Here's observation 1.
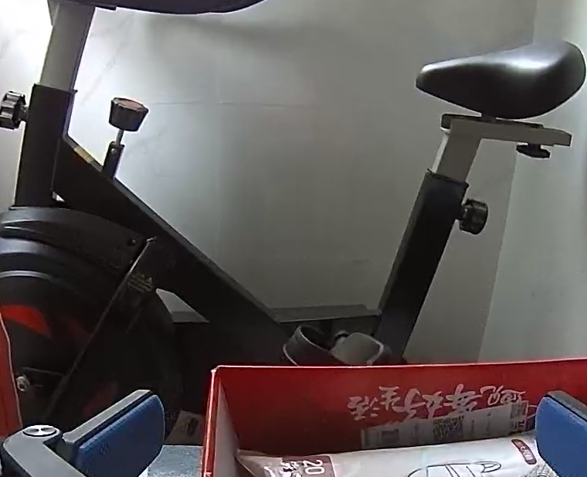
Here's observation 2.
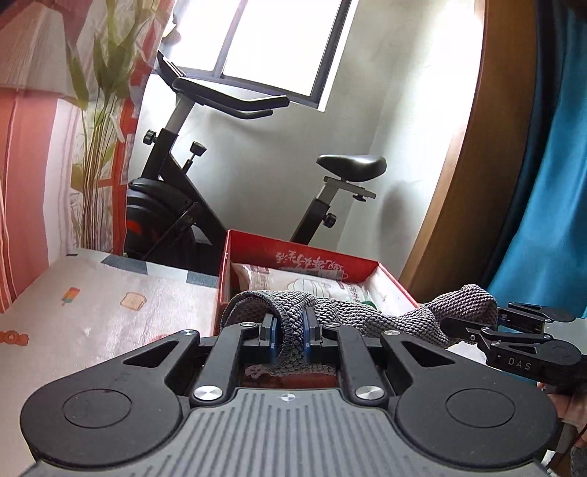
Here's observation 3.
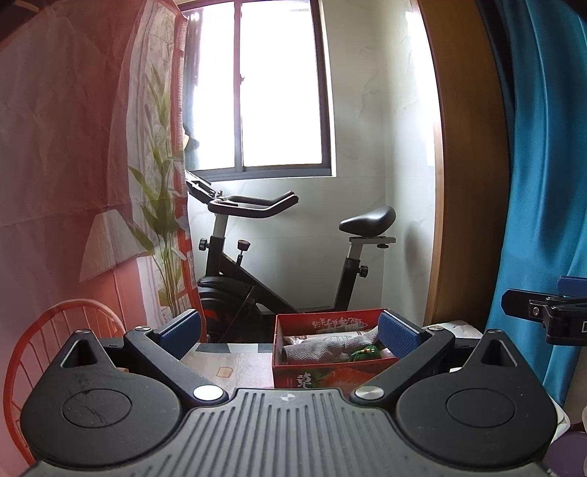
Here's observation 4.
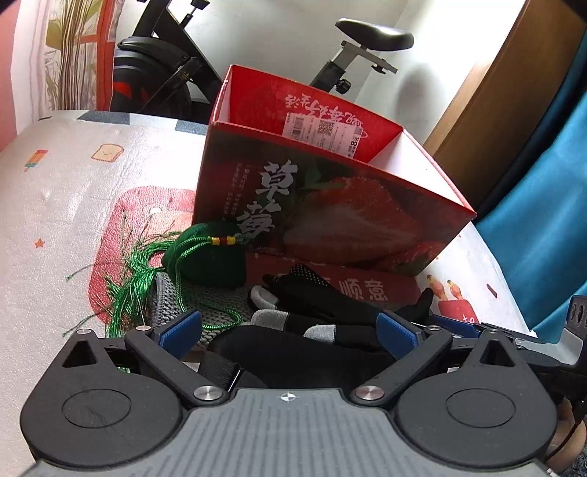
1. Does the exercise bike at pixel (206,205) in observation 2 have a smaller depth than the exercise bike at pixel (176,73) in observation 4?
No.
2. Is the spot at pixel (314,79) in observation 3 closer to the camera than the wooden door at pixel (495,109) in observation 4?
No.
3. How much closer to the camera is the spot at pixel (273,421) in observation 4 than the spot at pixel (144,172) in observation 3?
0.594 m.
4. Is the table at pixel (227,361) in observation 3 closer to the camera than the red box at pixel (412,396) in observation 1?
No.
